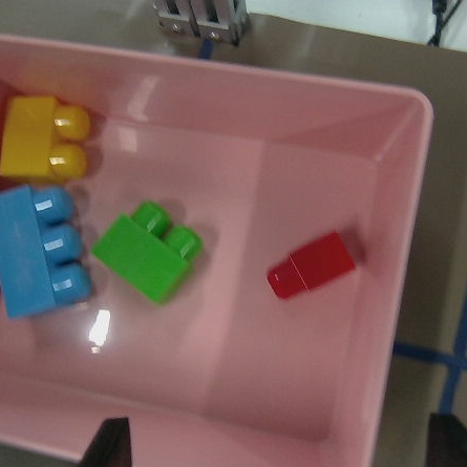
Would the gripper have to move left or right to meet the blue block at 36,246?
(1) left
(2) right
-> 1
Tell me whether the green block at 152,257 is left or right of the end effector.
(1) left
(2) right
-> 1
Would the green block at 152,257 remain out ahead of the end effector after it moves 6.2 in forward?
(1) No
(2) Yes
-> 2
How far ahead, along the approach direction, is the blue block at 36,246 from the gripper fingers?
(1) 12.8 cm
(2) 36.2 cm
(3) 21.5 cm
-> 3
